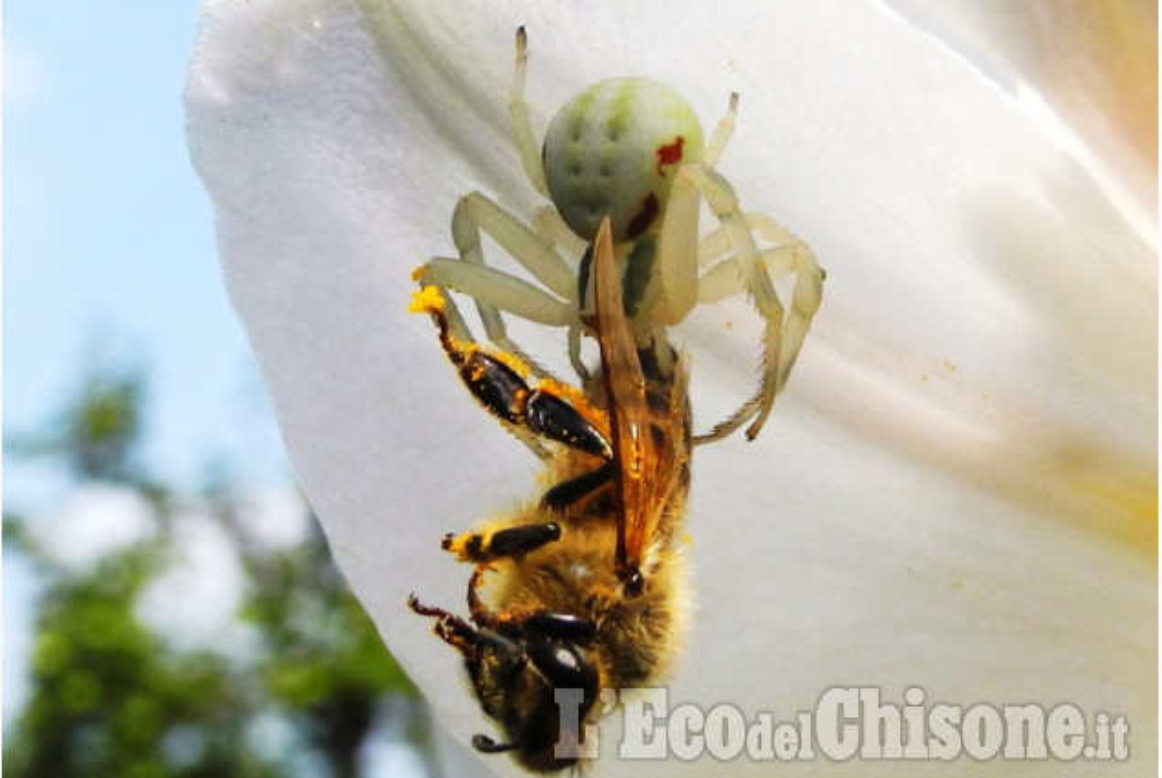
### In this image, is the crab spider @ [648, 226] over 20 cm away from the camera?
no

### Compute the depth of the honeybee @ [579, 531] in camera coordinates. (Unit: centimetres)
6.6 cm.

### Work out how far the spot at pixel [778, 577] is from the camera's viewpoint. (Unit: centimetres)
The depth is 7.8 cm.

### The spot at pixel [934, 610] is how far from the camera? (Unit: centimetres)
I'd estimate 7.7 cm.

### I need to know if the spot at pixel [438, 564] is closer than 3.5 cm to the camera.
no

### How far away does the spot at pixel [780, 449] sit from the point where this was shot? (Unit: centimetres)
7.6 cm, roughly.

